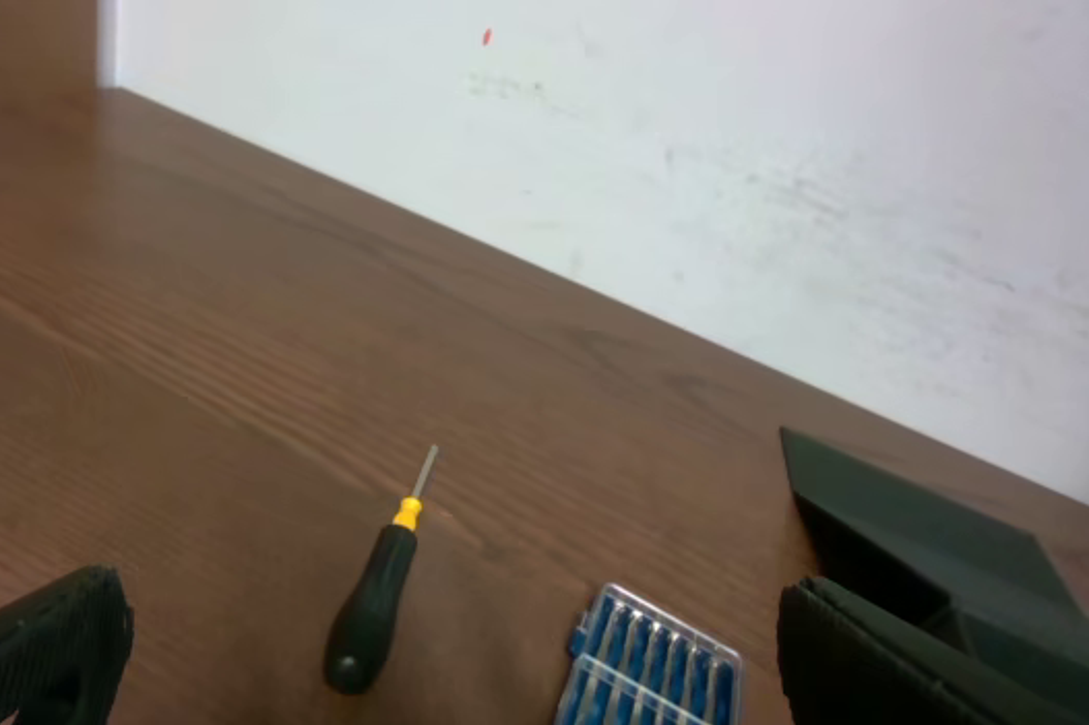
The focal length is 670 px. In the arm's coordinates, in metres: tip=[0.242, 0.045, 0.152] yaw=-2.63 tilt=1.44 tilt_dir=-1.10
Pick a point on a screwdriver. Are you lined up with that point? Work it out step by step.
Screwdriver: pixel (377, 600)
Where the gripper would land if lowered vertically: below the image
Offset right in the image: about 0.013 m
Offset up in the image: about 0.111 m
Image right, in the arm's axes = (cos(yaw), sin(yaw)) = (cos(-2.63), sin(-2.63)) = (-0.872, -0.490)
Image up, in the arm's axes = (-sin(yaw), cos(yaw)) = (0.490, -0.872)
Move = offset right * image right + offset up * image up = 0.013 * (-0.872, -0.490) + 0.111 * (0.490, -0.872) = (0.043, -0.103) m
Goal = tip + move = (0.242, 0.045) + (0.043, -0.103) = (0.285, -0.058) m
Distance to move = sqrt(0.043^2 + (-0.103)^2) = 0.112 m
Lined up (within 0.02 m)? 0.112 >= 0.02, so no
